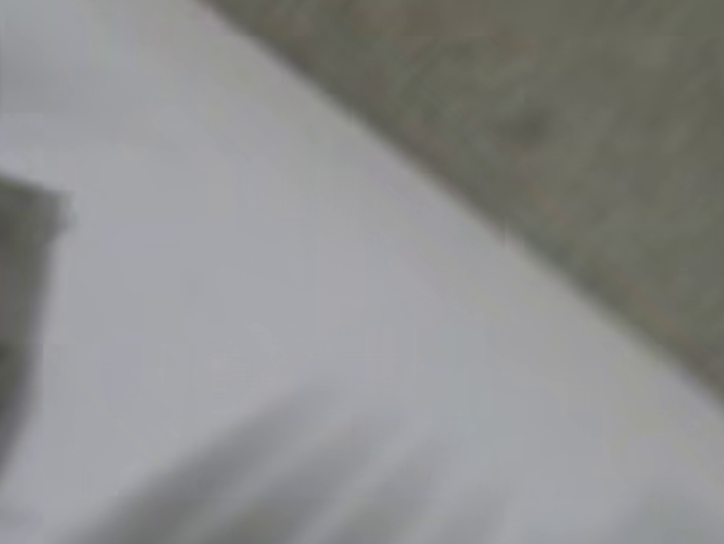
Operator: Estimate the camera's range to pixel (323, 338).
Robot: It's 41.2 cm away.
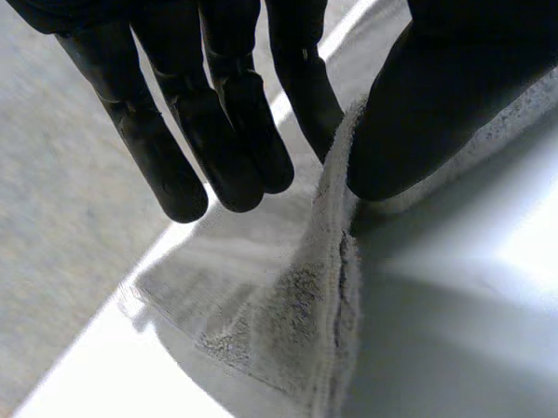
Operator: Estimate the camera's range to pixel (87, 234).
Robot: It's 53.6 cm away.
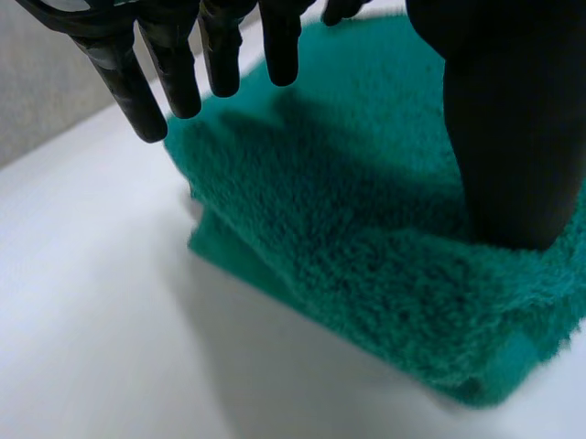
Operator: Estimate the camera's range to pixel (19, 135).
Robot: It's 52.9 cm away.
